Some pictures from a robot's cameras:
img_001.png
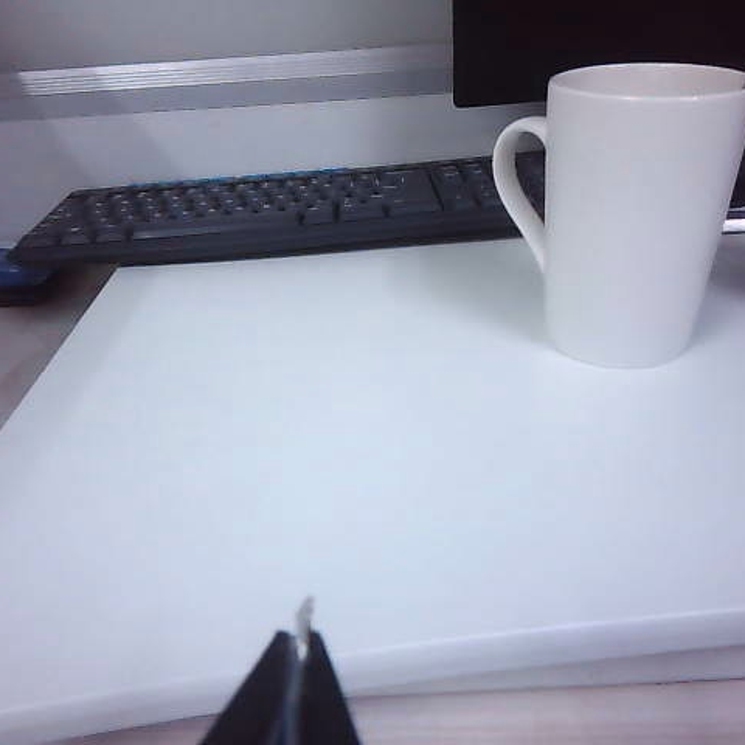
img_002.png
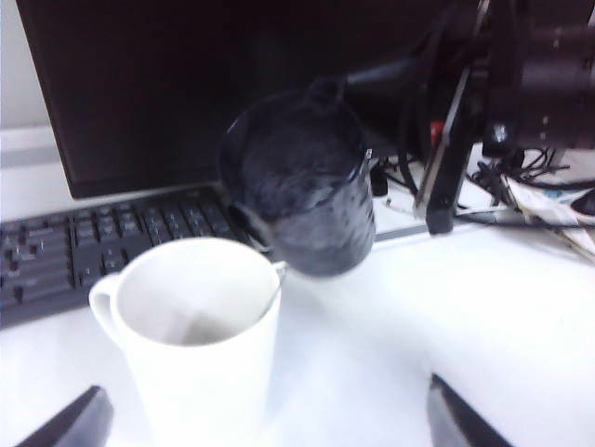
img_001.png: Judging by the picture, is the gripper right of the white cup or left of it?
Left
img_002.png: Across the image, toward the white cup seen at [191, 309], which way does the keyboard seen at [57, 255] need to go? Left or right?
Right
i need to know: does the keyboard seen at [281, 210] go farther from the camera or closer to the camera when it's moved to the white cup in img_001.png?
Closer
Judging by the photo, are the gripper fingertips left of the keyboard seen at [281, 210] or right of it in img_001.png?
Right
